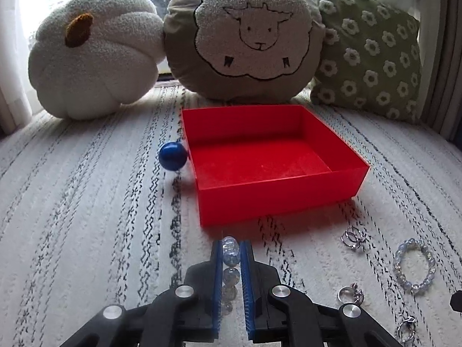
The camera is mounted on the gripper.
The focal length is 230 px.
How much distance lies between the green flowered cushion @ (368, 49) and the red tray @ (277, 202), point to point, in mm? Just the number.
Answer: 501
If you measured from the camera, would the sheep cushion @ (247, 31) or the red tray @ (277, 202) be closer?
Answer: red tray
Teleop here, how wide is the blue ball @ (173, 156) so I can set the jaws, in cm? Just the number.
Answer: 3.4
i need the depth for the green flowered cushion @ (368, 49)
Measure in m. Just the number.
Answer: 0.418
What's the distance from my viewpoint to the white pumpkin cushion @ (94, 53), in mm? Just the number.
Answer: 331
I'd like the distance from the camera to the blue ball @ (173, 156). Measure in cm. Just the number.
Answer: 25.4
